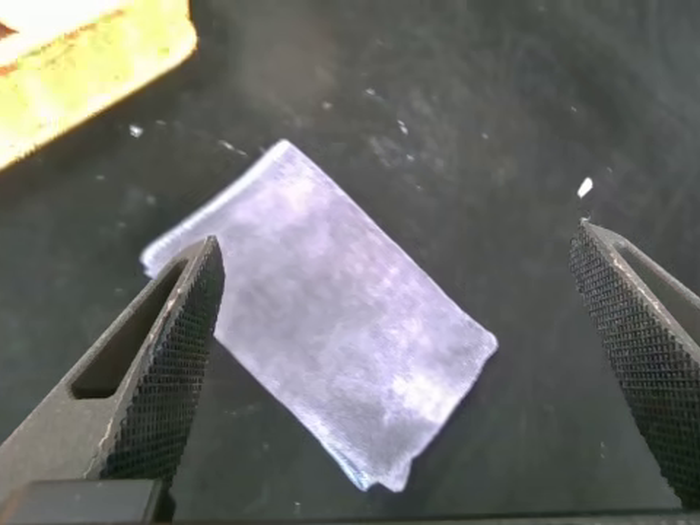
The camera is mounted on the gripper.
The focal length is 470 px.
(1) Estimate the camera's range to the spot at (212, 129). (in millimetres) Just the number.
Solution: 298
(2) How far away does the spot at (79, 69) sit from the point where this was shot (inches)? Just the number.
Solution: 10.0
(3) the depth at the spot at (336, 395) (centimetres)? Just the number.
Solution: 24.6
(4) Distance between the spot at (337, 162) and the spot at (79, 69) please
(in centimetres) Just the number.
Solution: 15.4
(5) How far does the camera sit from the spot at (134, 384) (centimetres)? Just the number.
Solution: 7.8
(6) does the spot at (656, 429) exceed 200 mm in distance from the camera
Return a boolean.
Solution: False
